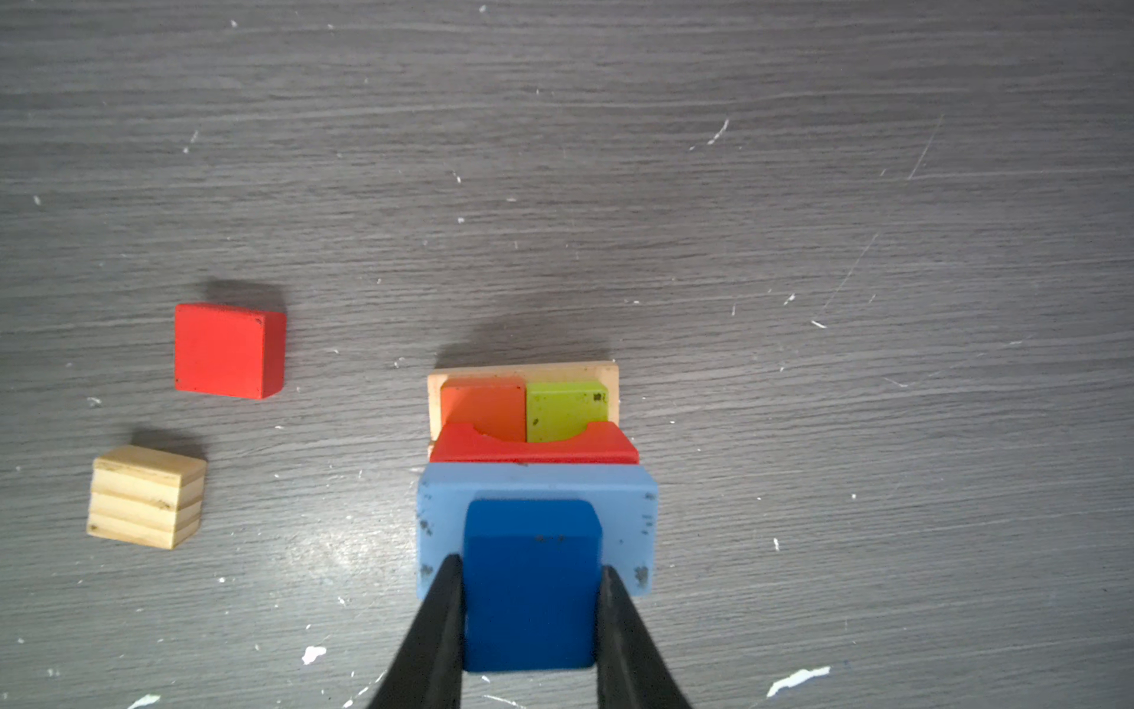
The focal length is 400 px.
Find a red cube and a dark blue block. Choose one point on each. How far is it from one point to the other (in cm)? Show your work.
Red cube: at (226, 341), depth ≈ 14.2 cm
Dark blue block: at (533, 542), depth ≈ 8.0 cm
Offset in the image plane ≈ 11.9 cm
Depth offset = 14.2 − 8.0 = 6.2 cm
Straight-line distance = √(offset in the image plane² + depth offset²) = √(11.9² + 6.2²) = 13.4 cm
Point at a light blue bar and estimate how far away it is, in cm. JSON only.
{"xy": [620, 488], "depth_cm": 9.7}
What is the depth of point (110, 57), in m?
0.141
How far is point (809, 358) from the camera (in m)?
0.174
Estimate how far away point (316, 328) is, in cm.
15.9
